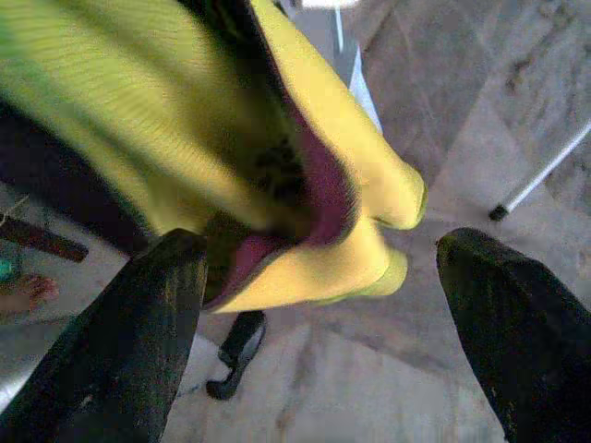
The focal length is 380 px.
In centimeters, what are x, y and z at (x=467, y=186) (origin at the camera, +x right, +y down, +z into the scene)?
(34.5, -6.0, 75.4)

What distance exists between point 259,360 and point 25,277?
1.746 feet

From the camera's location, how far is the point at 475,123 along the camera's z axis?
0.796 meters

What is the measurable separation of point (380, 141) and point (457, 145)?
0.732m

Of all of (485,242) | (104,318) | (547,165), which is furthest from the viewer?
(547,165)

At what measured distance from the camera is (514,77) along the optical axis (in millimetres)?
813

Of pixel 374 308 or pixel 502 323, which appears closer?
pixel 502 323

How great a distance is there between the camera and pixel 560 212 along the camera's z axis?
699 mm

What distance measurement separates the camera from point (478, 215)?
73.1 cm

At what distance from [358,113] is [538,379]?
9.1 centimetres

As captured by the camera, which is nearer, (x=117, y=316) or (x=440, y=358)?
(x=117, y=316)

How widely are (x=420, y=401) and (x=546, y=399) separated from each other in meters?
0.685

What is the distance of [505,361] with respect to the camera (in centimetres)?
7.2

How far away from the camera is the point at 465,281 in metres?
0.087

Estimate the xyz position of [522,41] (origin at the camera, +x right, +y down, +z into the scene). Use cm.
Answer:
(50.7, -39.5, 84.0)

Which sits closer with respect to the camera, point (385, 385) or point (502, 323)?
point (502, 323)

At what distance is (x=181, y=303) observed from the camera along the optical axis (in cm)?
8.1

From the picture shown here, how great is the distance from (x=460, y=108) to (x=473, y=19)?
251 millimetres

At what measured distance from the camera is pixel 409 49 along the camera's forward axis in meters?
0.898

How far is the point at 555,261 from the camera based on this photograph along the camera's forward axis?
2.217ft

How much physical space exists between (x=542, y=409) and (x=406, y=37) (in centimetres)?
99.7

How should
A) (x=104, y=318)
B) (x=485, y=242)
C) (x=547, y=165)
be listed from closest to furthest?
(x=104, y=318)
(x=485, y=242)
(x=547, y=165)

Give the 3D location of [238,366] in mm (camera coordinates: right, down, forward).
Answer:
(-107, 279, 697)
